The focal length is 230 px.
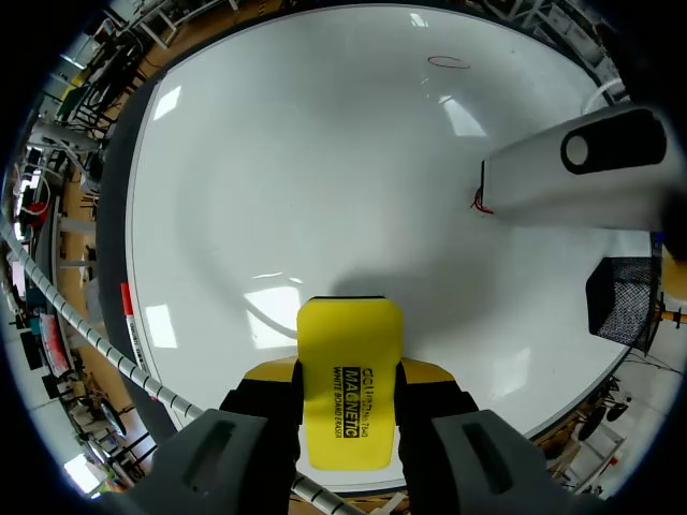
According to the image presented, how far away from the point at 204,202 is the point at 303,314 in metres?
0.137

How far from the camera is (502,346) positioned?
0.472 ft

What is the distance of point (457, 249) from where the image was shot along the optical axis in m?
0.146

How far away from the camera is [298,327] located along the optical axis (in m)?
0.095

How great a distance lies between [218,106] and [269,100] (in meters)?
0.061

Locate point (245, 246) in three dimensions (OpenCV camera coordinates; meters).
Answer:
(-0.076, -0.012, 0.153)

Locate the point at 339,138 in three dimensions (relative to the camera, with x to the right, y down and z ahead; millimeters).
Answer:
(-7, -92, 151)

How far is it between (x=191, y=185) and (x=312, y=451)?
0.217m

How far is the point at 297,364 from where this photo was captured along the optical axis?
91 mm

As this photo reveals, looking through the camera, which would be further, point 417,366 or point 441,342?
point 441,342

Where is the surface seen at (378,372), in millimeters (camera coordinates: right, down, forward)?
(13, 49, 92)

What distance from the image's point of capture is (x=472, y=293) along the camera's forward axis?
0.146m

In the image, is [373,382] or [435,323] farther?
[435,323]

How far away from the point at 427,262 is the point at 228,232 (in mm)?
147

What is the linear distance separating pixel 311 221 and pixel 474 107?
0.584 feet

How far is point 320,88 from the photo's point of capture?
0.498ft

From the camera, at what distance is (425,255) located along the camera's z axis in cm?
14.7

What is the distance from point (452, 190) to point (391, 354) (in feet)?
0.398

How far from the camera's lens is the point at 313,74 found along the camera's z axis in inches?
6.00

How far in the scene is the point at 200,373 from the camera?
0.508 feet

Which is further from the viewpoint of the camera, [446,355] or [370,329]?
[446,355]
